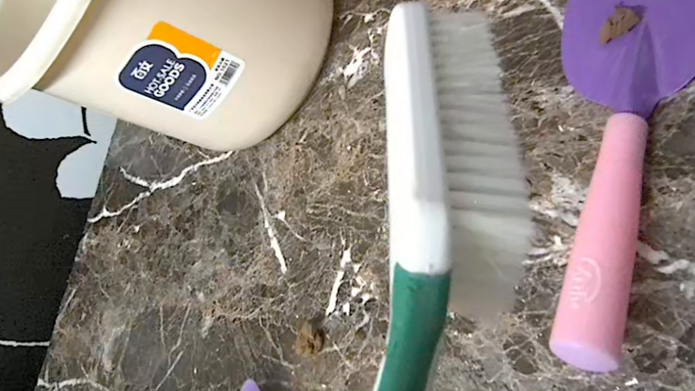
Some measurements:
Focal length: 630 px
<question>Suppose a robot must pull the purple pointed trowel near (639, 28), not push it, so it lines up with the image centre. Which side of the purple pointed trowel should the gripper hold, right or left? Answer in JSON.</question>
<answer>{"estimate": "left"}</answer>
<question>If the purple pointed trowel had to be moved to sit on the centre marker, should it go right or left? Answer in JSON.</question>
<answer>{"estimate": "left"}</answer>
